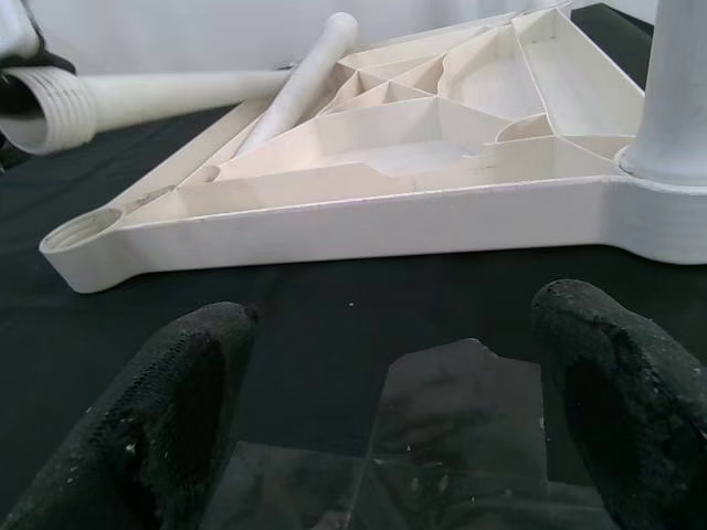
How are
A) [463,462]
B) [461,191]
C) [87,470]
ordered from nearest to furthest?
[87,470]
[463,462]
[461,191]

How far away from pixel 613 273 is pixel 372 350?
9.7 centimetres

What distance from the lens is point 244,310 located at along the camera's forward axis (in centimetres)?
9.5

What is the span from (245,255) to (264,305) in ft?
0.104

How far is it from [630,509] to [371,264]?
6.21 inches

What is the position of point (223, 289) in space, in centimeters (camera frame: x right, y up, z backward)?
(-6.8, -1.5, -23.4)

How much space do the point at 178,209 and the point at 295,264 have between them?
10.3cm

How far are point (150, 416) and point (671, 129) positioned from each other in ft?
0.601

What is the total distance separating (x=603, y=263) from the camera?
0.583ft

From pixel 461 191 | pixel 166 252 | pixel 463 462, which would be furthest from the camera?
pixel 166 252

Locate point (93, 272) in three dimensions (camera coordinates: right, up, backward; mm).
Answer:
(-152, -6, -261)

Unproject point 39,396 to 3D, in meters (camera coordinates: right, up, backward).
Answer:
(-0.149, -0.064, -0.212)

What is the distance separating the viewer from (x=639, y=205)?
17.1cm

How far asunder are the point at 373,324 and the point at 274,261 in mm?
71

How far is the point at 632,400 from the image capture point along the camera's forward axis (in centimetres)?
6.5

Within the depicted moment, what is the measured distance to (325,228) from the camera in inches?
8.43

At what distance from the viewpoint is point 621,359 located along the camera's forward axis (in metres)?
0.068

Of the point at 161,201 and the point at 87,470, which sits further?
the point at 161,201

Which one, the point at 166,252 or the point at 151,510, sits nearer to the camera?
the point at 151,510

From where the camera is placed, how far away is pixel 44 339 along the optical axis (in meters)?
0.247

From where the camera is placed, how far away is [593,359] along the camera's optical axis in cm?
7.4

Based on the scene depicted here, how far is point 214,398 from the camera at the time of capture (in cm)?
7.7

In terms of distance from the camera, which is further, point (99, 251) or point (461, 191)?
point (99, 251)
